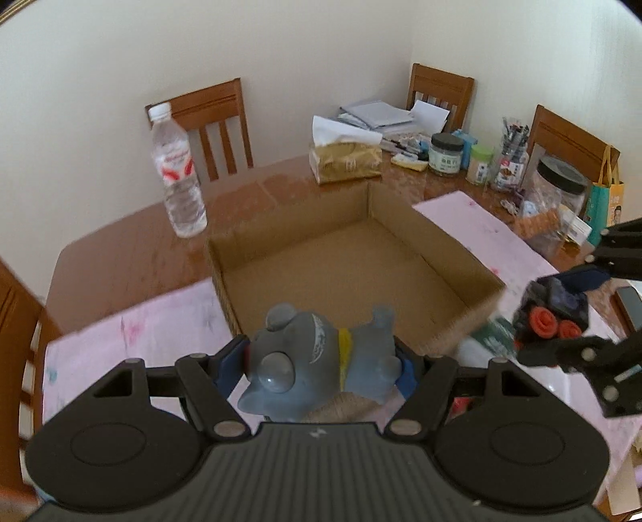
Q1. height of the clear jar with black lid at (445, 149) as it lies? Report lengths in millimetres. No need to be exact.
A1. 80 millimeters

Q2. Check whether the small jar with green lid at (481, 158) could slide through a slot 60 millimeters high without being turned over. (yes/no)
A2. no

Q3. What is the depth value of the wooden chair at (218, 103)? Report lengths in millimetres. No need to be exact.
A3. 991 millimeters

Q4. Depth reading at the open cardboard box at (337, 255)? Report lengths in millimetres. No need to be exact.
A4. 400 millimeters

